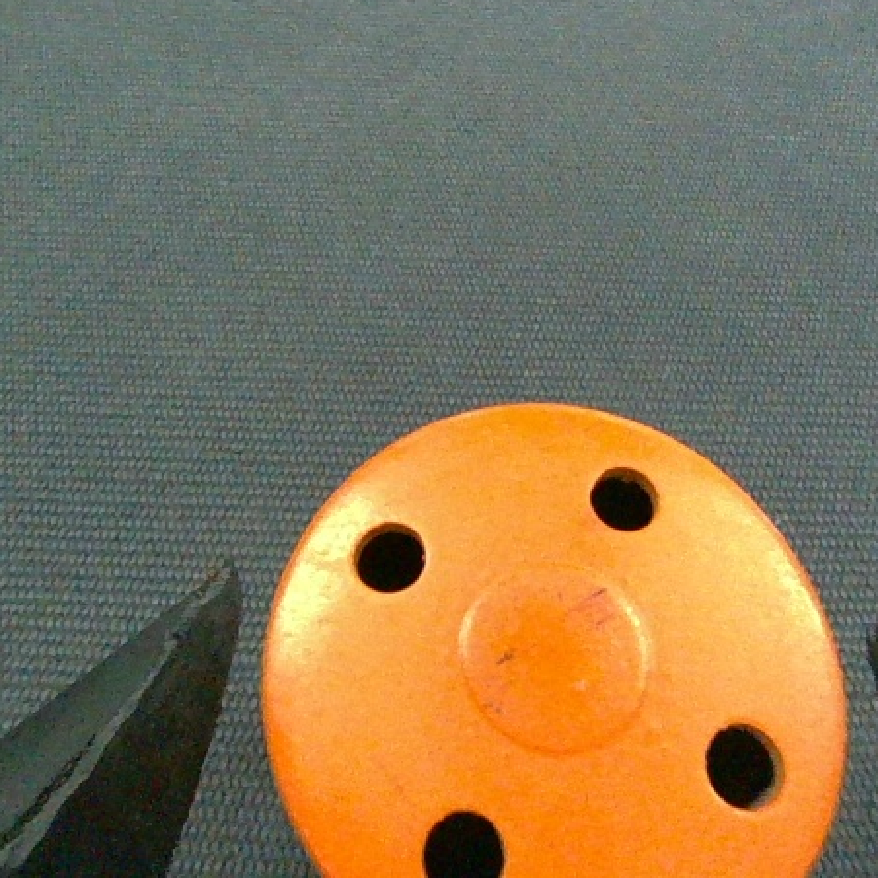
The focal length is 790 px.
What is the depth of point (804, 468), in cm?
15.0
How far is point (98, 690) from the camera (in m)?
0.07
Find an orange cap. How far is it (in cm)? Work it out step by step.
Pixel: (553, 655)
Edge pixels: (267, 641), (834, 641)
Apparent size = 834 - 267 = 567 px
Real size: about 5.6 cm
Depth = focal length * real size / apparent size = 790 * 5.6 / 567 = 7.8 cm
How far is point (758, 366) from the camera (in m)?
0.16
